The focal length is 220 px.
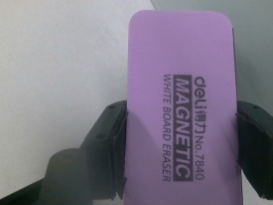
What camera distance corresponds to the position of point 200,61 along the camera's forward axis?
83mm

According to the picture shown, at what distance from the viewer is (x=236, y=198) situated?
0.08 metres

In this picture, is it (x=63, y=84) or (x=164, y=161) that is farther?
(x=63, y=84)

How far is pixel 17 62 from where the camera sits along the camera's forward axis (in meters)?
0.19

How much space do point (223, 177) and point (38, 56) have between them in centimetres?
17.3

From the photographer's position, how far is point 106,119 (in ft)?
0.27

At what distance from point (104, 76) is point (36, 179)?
0.09 metres

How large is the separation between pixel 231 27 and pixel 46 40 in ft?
0.53

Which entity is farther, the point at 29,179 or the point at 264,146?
the point at 29,179

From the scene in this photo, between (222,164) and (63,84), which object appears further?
(63,84)

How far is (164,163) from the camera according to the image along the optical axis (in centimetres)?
8.0

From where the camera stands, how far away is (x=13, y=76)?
0.600 feet

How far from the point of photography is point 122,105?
9.1cm

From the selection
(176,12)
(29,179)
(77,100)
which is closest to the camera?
(176,12)

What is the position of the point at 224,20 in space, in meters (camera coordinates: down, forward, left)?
(-0.033, 0.084, -0.036)

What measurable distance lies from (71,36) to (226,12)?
13.1 centimetres

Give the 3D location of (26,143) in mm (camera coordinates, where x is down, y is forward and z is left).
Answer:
(29, 162, 77)

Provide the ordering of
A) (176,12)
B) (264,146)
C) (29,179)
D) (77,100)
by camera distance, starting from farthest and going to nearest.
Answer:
(77,100)
(29,179)
(176,12)
(264,146)

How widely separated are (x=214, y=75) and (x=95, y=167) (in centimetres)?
5.5

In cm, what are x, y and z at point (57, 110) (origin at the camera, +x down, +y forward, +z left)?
(0.6, 17.0, 5.9)

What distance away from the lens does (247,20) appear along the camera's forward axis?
4.86 inches

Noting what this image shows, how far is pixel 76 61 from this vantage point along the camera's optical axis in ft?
0.61
